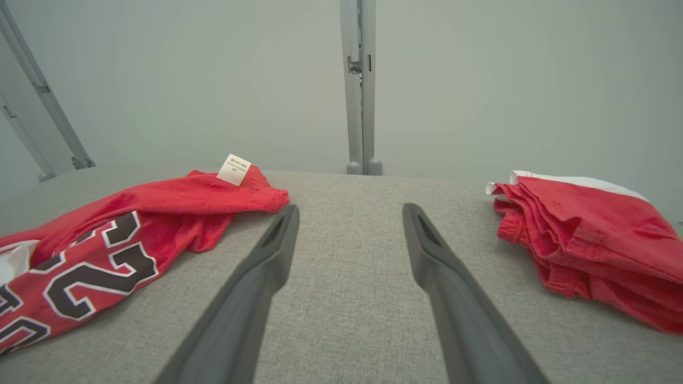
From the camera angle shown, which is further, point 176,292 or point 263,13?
point 263,13

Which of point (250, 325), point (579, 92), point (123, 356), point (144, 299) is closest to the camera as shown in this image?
point (250, 325)

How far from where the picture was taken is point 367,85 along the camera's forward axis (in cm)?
61.0

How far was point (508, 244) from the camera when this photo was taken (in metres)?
0.248

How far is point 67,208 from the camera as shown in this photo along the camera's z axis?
0.355 m

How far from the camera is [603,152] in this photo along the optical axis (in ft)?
1.939

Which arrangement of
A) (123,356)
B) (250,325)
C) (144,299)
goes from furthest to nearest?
(144,299)
(123,356)
(250,325)

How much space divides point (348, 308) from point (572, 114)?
2.226ft

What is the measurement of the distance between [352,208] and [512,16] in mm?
518

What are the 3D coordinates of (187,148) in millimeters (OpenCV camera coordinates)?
(-460, -134, 784)

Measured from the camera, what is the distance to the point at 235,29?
1.921 feet

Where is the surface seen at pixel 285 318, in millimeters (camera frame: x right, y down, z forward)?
(-41, 94, 196)

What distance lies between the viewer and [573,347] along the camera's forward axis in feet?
0.547

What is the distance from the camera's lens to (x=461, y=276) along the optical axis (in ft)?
0.233

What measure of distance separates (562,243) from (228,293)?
0.212 m

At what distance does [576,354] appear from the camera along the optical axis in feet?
0.536

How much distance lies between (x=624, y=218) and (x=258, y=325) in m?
0.328

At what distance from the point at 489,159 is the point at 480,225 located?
45.7 cm

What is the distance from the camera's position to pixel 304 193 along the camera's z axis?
34.9 centimetres

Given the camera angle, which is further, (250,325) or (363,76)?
(363,76)

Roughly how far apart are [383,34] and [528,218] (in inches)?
19.52

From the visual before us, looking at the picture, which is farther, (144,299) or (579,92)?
(579,92)

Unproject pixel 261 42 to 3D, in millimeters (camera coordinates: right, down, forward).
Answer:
(-180, -342, 592)
